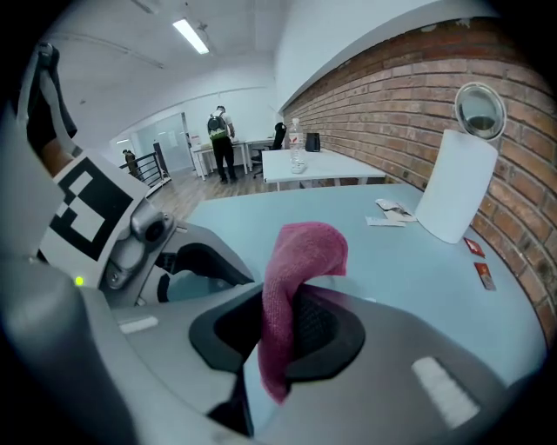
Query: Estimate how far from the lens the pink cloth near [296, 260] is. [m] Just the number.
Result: 0.09
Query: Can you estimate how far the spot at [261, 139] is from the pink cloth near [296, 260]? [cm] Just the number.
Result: 342
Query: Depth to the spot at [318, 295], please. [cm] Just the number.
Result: 7
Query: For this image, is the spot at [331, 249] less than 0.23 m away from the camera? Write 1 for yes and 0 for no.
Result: 1
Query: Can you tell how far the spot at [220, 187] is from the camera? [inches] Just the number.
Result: 95
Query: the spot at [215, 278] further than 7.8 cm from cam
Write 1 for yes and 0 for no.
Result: 1
